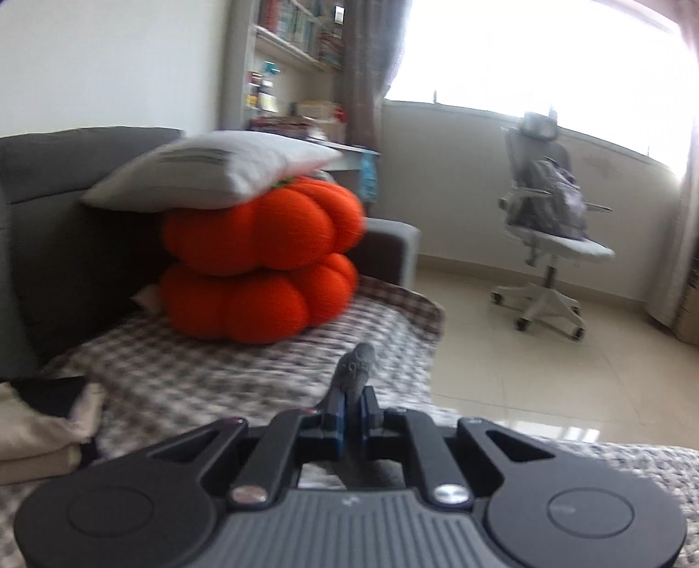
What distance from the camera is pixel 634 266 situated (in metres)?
1.779

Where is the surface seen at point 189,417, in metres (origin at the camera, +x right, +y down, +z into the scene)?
(-0.187, 0.151, 0.349)

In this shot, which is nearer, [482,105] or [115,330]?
[115,330]

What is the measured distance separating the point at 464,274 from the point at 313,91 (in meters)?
1.536

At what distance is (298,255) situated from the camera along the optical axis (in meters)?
0.519

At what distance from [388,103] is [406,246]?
1.679 m

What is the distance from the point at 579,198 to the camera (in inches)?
55.76

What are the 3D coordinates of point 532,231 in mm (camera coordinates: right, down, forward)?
(857, -262, 1450)

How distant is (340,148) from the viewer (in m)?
1.406

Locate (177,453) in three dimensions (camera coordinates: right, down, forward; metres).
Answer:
(-0.044, 0.042, 0.071)

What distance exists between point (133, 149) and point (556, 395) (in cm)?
149.2

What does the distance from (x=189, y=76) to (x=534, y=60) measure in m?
2.033

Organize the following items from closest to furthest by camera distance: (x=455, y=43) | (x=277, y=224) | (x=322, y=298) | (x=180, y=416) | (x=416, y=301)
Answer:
1. (x=180, y=416)
2. (x=277, y=224)
3. (x=322, y=298)
4. (x=416, y=301)
5. (x=455, y=43)

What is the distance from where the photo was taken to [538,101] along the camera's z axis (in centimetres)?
176.6

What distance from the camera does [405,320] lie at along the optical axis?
0.719 m

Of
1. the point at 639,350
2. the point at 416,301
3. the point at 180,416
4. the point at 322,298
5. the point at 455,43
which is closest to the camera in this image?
the point at 180,416

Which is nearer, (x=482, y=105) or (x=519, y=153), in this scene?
(x=519, y=153)

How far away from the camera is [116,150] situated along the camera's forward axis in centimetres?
60.5

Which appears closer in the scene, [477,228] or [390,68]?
[390,68]

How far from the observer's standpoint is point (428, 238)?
2209mm

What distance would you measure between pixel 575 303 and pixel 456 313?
2.435 ft

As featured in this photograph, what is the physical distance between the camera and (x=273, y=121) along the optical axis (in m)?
1.206

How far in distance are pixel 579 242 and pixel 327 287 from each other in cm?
138.2
